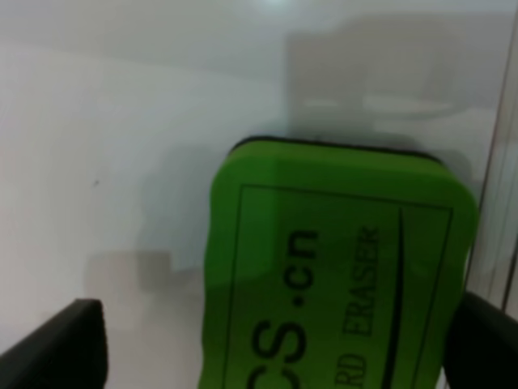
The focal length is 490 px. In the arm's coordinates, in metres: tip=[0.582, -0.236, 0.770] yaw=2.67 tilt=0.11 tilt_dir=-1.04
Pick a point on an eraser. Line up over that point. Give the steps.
Eraser: pixel (341, 284)
Spot straight below the gripper: (271, 312)
Offset right in the image ≈ 0.016 m
Offset up in the image ≈ 0.010 m
Image right, in the arm's axes = (cos(yaw), sin(yaw)) = (cos(2.67), sin(2.67)) = (-0.891, 0.454)
Image up, in the arm's axes = (-sin(yaw), cos(yaw)) = (-0.454, -0.891)
Move = offset right × image right + offset up × image up = 0.016 × (-0.891, 0.454) + 0.010 × (-0.454, -0.891) = (-0.019, -0.002) m
Goal = tip + move = (0.582, -0.236) + (-0.019, -0.002) = (0.563, -0.238) m
Length of the move = √((-0.019)² + (-0.002)²) = 0.019 m
Lined up before moving (within 0.02 m)? 0.019 < 0.02, so yes
